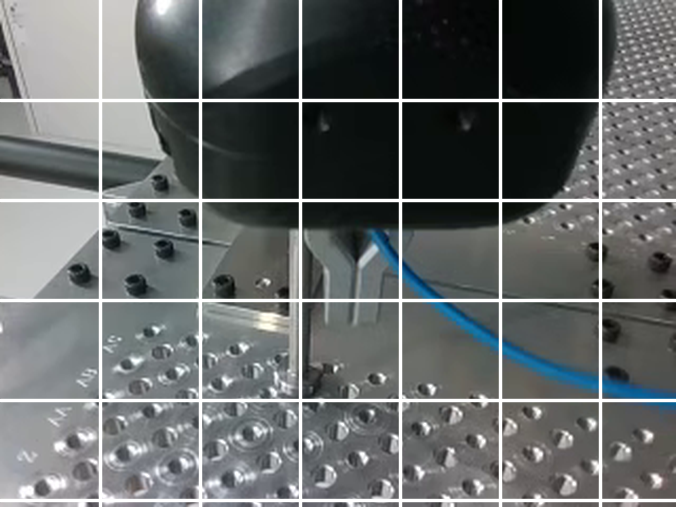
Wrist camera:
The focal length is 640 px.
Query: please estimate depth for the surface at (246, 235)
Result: around 32.9 cm
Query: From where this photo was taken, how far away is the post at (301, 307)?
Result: around 22.8 cm
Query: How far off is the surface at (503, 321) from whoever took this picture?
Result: around 29.4 cm
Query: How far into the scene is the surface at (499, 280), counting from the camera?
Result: around 31.8 cm
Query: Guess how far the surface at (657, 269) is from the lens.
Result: around 32.9 cm
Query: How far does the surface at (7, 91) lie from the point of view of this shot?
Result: around 205.4 cm
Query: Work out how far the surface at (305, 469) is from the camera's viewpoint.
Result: around 22.4 cm
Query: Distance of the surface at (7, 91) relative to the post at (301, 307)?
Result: around 218.1 cm
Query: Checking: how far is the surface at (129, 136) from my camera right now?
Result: around 177.9 cm
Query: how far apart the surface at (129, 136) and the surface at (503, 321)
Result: around 166.4 cm
